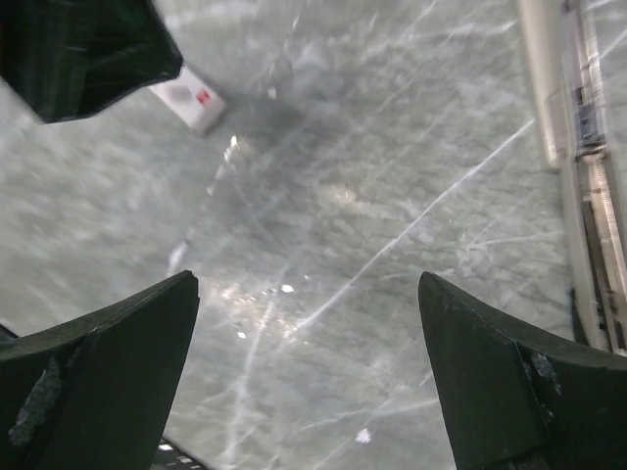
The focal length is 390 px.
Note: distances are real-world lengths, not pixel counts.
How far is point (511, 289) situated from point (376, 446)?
0.131 m

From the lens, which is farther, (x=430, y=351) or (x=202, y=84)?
(x=202, y=84)

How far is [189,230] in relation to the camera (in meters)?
0.283

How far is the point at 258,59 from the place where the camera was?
288mm

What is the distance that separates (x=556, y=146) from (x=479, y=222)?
6.4cm

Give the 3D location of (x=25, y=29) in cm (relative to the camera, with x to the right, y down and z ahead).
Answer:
(-10.1, -6.9, 13.0)

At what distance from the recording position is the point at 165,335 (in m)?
0.119

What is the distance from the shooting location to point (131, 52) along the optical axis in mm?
168

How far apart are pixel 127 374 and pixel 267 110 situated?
0.224 metres

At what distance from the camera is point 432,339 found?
0.428ft

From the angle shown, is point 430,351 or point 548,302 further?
point 548,302

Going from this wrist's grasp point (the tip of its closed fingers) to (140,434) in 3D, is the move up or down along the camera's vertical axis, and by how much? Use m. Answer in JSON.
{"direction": "down", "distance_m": 0.036}

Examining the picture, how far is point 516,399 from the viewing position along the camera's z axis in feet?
0.243

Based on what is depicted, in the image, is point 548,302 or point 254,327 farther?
point 254,327

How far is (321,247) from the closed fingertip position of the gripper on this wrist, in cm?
11.5

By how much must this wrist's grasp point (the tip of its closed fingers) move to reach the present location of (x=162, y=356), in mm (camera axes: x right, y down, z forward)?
(-43, 19, -33)

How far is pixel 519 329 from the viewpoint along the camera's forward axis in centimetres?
9.0

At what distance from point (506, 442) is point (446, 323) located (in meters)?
0.041

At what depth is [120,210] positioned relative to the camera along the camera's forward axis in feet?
0.971

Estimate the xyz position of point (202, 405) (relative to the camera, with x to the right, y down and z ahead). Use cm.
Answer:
(-8.3, 12.1, 26.7)

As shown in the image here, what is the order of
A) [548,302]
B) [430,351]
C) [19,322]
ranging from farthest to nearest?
1. [19,322]
2. [548,302]
3. [430,351]

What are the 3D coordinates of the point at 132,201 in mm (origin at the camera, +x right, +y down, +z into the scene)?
(-144, -24, 295)

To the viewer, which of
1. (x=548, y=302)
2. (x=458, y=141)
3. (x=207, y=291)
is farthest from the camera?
(x=207, y=291)

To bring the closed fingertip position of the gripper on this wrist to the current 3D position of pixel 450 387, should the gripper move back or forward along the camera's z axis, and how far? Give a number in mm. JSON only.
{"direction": "back", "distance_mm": 37}

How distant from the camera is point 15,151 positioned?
321 mm

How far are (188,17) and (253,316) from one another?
9.43 inches

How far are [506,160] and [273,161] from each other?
0.157 meters
